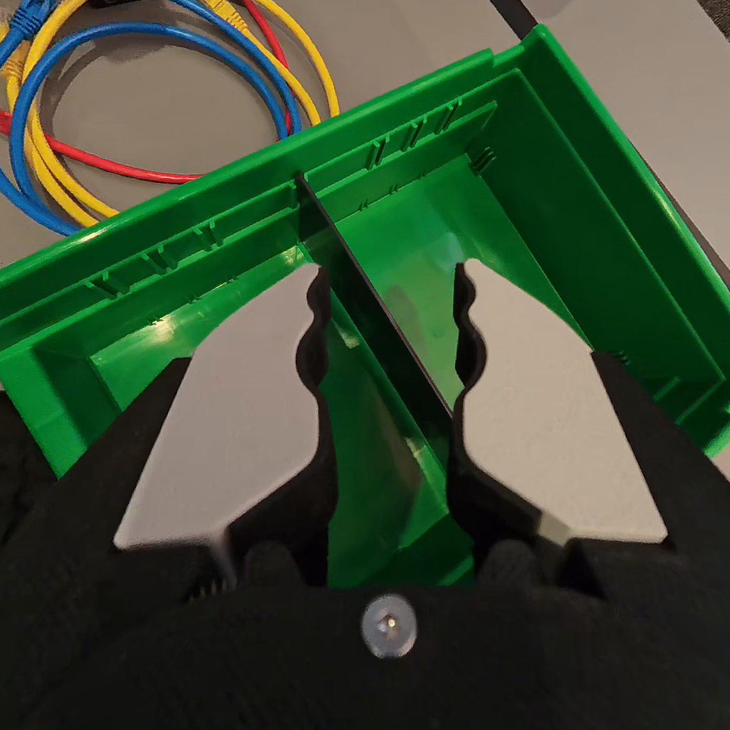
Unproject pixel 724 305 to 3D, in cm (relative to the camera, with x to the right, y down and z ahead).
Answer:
(17.4, -3.0, 21.5)

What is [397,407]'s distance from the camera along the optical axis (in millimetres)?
287

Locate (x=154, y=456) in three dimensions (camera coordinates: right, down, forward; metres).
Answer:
(-0.032, 0.013, 0.079)

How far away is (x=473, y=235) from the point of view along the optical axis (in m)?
0.301

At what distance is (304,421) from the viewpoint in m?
0.083

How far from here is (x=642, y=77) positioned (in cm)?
33.4

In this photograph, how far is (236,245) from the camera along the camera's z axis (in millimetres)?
233

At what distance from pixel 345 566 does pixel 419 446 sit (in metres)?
0.075

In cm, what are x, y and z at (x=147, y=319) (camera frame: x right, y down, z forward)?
(-11.6, -2.7, 26.0)

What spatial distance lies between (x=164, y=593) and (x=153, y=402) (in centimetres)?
3.5

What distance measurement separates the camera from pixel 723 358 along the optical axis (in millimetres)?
232

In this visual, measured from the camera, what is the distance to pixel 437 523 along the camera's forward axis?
286mm

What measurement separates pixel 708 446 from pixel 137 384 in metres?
0.283

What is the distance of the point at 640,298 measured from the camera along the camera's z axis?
0.253m

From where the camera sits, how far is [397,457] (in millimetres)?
285
